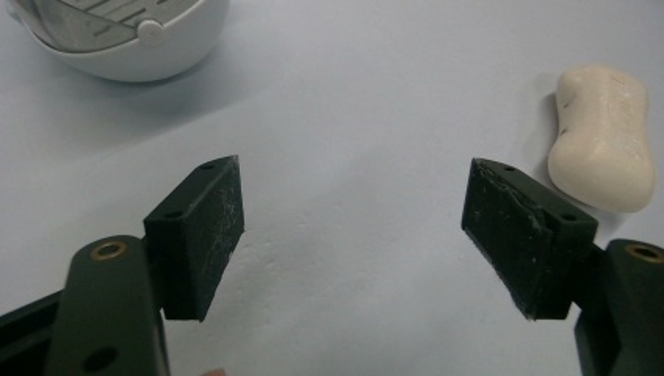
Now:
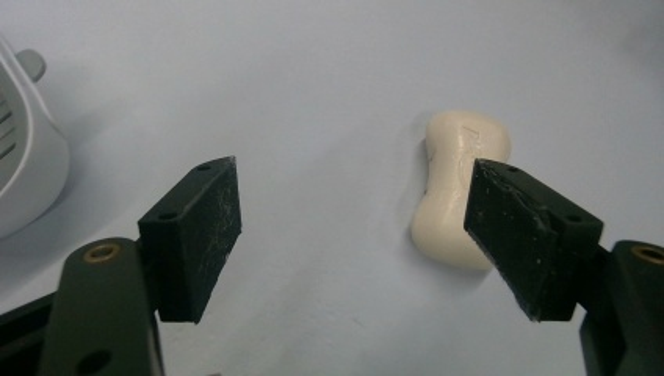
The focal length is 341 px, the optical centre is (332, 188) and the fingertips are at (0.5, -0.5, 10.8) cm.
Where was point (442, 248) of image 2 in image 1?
[591, 178]
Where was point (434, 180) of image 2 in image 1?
[575, 120]
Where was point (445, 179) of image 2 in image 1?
[591, 117]
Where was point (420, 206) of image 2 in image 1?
[559, 142]
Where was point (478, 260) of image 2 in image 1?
[630, 196]
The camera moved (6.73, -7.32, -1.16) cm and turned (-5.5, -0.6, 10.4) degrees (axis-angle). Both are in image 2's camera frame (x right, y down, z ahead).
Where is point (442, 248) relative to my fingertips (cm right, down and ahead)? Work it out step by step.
In image 1: (591, 178)
Lens distortion: small
Corrected for the turn = (591, 178) rotated by (5.5, 0.6, -10.4) degrees = (591, 97)
Disparity in y = 97 - 248 = -151 px
Pixels from centre = 97 - 188 = -91 px
Depth = (focal length * move down - pixels from centre * move ahead) / disparity = (341 * (-7.32) - (-91) * (-1.16)) / (-151) = (-2496.12 - 105.56) / (-151) = -2601.68 / (-151) = 17.2 cm
Right of the camera = (x - centre x) * depth / focal length = (442 - 332) * 17.2 / 341 = 5.5 cm
Down from the camera = (y - centre y) * depth / focal length = (248 - 188) * 17.2 / 341 = 3.0 cm
From the fingertips = (right, down, depth) - fingertips = (5.5, 3.0, 17.2) - (0.5, -0.5, 10.8) = (5.0, 3.5, 6.4) cm
Would the fingertips close on that exact spot? no
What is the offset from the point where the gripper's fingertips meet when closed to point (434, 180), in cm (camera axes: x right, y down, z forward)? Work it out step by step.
In image 1: (575, 120)
Lens distortion: small
Corrected for the turn = (575, 120) rotated by (5.5, 0.6, -10.4) degrees = (568, 39)
Disparity in y = 39 - 180 = -141 px
Pixels from centre = 39 - 188 = -149 px
Depth = (focal length * move down - pixels from centre * move ahead) / disparity = (341 * (-7.32) - (-149) * (-1.16)) / (-141) = (-2496.12 - 172.84) / (-141) = -2668.96 / (-141) = 18.9 cm
Right of the camera = (x - centre x) * depth / focal length = (434 - 332) * 18.9 / 341 = 5.7 cm
Down from the camera = (y - centre y) * depth / focal length = (180 - 188) * 18.9 / 341 = -0.4 cm
From the fingertips = (right, down, depth) - fingertips = (5.7, -0.4, 18.9) - (0.5, -0.5, 10.8) = (5.2, 0.1, 8.1) cm
Would the fingertips close on that exact spot? no
